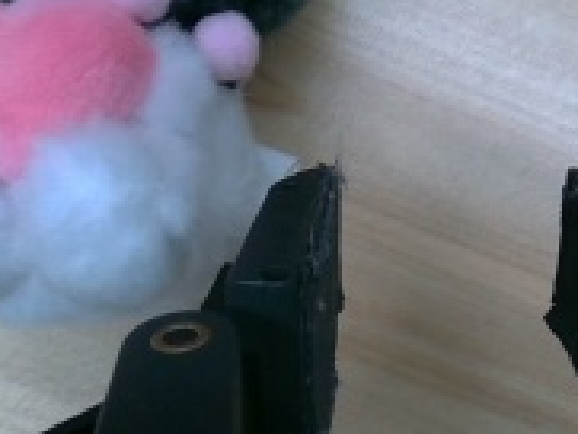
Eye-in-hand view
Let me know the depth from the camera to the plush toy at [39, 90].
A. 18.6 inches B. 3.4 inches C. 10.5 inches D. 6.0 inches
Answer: B
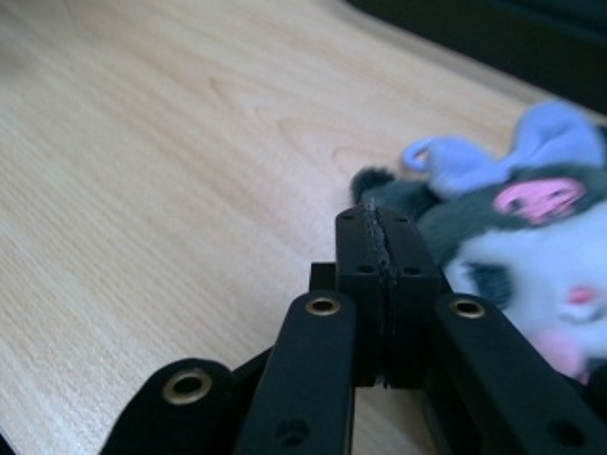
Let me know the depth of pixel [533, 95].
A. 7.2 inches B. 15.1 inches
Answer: A
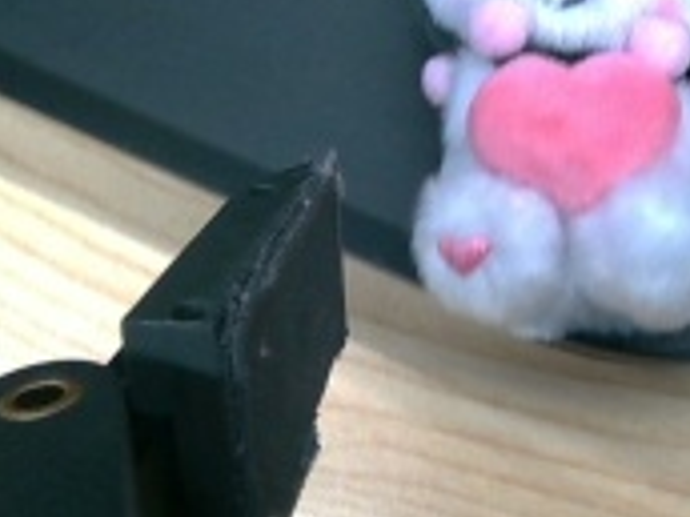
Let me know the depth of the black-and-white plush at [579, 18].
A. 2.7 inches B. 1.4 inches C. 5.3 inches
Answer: C
